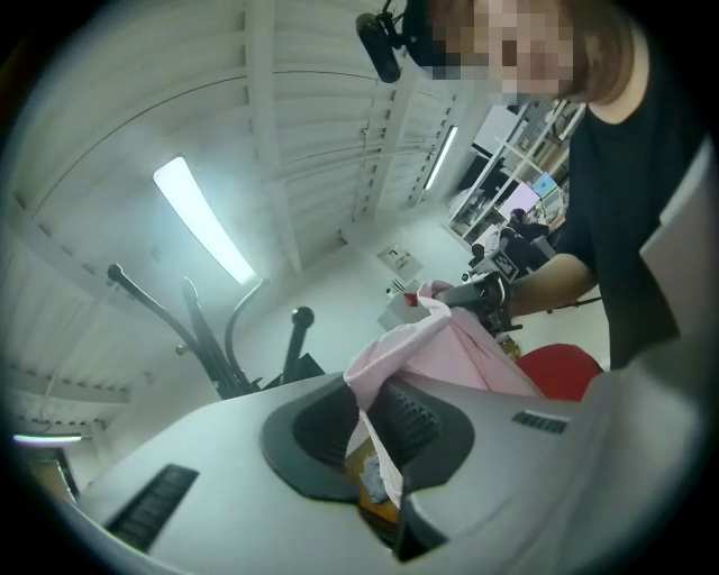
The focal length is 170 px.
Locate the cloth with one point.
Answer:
[388, 365]

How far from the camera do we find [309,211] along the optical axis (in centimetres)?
189.7

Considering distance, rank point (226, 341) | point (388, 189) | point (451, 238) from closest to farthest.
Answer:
point (226, 341), point (388, 189), point (451, 238)

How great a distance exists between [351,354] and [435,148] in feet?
12.108

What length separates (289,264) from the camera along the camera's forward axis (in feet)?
7.579

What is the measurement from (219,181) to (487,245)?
98.58 inches

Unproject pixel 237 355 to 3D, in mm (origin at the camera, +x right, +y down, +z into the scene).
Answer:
(-1513, 870, 1707)

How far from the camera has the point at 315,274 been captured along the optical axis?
7.793 feet

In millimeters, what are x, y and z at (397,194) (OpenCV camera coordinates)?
(704, -1782, 3098)

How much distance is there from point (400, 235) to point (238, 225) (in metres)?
2.358

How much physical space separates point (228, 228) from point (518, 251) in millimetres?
2848

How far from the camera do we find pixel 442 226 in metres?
3.284

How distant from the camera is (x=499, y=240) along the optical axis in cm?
142.7

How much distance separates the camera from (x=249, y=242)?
5.130 feet

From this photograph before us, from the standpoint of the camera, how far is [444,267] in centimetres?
265.7

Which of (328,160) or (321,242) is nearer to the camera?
(328,160)

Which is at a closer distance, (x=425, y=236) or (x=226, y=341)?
(x=226, y=341)

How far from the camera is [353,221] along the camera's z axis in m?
2.753
